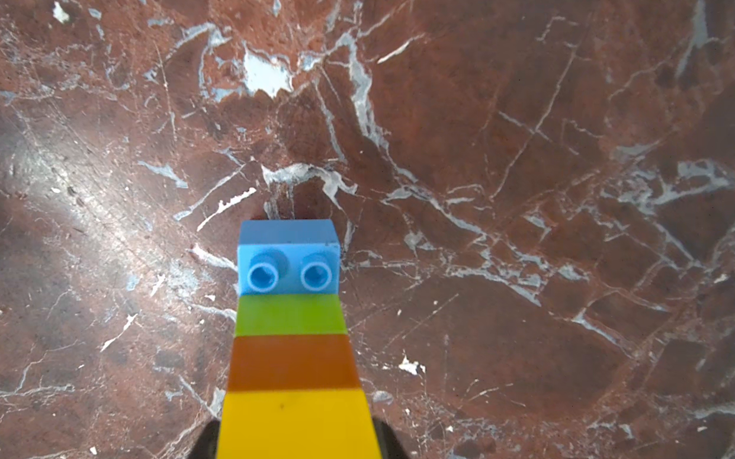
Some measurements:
### Is the camera more than 10 centimetres away from the surface at (616, 254)? (Y/N)
Y

### What's the depth to the surface at (160, 407) in cm?
~19.9 centimetres

### How far back from the lens is the surface at (102, 195) in cm?
~15.3 centimetres

### Depth comparison between the surface at (732, 394) and the surface at (403, 189): which is farther?
the surface at (732, 394)

### I need the depth offset of the surface at (31, 405) relative to the surface at (247, 268), please. Answer in cm.
~6.1 centimetres

